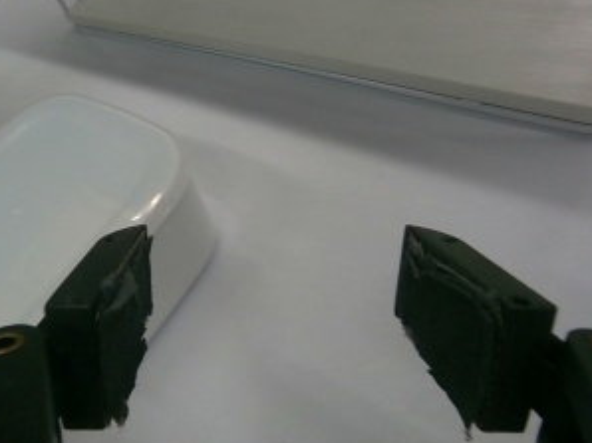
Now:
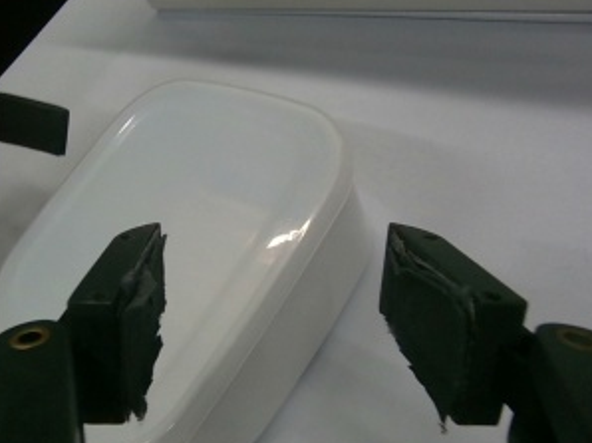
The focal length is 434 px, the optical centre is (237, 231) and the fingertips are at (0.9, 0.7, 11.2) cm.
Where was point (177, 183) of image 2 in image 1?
[54, 180]
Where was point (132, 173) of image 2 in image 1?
[16, 169]
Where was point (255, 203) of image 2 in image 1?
[113, 199]
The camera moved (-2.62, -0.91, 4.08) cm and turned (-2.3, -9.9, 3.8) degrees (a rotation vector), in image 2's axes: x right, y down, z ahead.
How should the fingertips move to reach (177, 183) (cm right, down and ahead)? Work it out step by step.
Same point in image 1: (54, 180)
Lens distortion: small
Without the rotation = (54, 180) rotated by (2.3, 9.9, -3.8) degrees = (133, 175)
Shift in x = 133 − 177 = -44 px
Pixels from centre = 133 − 237 = -104 px
Depth = (focal length × move right − pixels from centre × move ahead) ÷ shift = (434 × (-2.62) − (-104) × 4.08) ÷ (-44) = (-1137.08 − (-424.32)) ÷ (-44) = -712.76 ÷ (-44) = 16.2 cm
Right of the camera = (x − centre x) × depth ÷ focal length = (177 − 237) × 16.2 ÷ 434 = -2.2 cm
Down from the camera = (y − centre y) × depth ÷ focal length = (183 − 231) × 16.2 ÷ 434 = -1.8 cm
From the fingertips = (right, down, depth) − fingertips = (-2.2, -1.8, 16.2) − (0.9, 0.7, 11.2) = (-3.1, -2.5, 5.0) cm
Between the fingers? no
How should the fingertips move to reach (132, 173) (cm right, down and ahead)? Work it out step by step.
Same point in image 1: (16, 169)
Lens distortion: small
Without the rotation = (16, 169) rotated by (2.3, 9.9, -3.8) degrees = (99, 167)
Shift in x = 99 − 132 = -33 px
Pixels from centre = 99 − 237 = -138 px
Depth = (focal length × move right − pixels from centre × move ahead) ÷ shift = (434 × (-2.62) − (-138) × 4.08) ÷ (-33) = (-1137.08 − (-563.04)) ÷ (-33) = -574.04 ÷ (-33) = 17.4 cm
Right of the camera = (x − centre x) × depth ÷ focal length = (132 − 237) × 17.4 ÷ 434 = -4.2 cm
Down from the camera = (y − centre y) × depth ÷ focal length = (173 − 231) × 17.4 ÷ 434 = -2.3 cm
From the fingertips = (right, down, depth) − fingertips = (-4.2, -2.3, 17.4) − (0.9, 0.7, 11.2) = (-5.1, -3.0, 6.2) cm
Between the fingers? no
